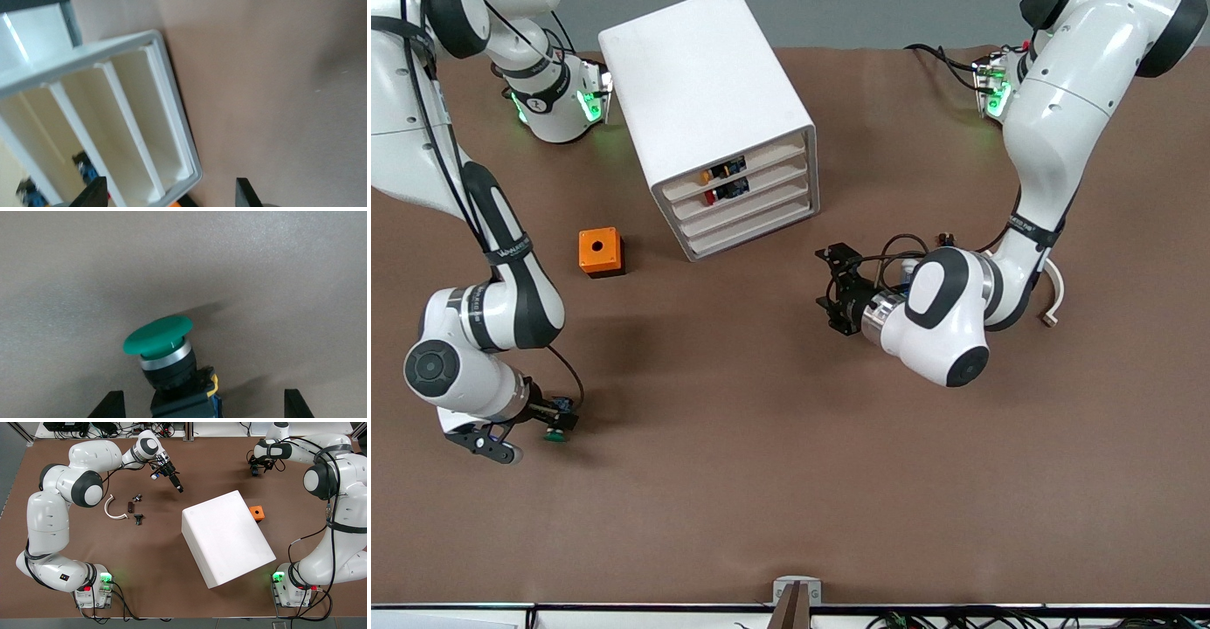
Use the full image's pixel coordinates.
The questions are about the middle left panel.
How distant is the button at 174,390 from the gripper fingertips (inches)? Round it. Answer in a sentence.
I'd put it at 1 inch.

